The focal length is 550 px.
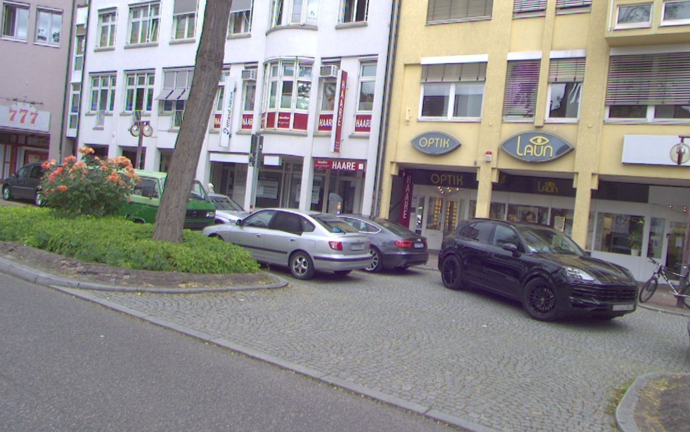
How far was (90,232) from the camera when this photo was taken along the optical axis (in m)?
9.47

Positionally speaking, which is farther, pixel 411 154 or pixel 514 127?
pixel 411 154

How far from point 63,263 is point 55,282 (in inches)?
32.2

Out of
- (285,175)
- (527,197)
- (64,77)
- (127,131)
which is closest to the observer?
(527,197)

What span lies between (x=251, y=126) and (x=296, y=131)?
3.01m

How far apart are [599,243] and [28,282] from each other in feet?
56.6

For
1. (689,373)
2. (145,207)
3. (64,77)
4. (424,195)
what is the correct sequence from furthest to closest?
(64,77), (424,195), (145,207), (689,373)

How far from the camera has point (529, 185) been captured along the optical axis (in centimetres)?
1939

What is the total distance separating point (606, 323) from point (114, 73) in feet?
94.1

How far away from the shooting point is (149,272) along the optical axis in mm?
8526

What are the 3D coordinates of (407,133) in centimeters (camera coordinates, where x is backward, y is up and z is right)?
(-1992, 291, 233)

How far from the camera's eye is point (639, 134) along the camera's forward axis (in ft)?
50.1

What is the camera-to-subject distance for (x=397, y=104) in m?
20.1

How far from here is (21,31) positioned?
3780 centimetres

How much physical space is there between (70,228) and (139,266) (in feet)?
7.41

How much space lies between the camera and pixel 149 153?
28.6 m

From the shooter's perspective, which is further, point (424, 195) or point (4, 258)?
point (424, 195)

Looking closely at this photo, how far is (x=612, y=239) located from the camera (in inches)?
724

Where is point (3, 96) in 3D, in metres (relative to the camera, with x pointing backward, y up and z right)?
(-35.20, 6.93, -20.62)

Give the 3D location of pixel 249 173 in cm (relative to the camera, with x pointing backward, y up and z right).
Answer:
(-2436, 178, -412)

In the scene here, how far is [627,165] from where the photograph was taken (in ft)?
50.6

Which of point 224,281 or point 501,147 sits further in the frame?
point 501,147

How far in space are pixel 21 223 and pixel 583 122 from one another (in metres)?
14.6
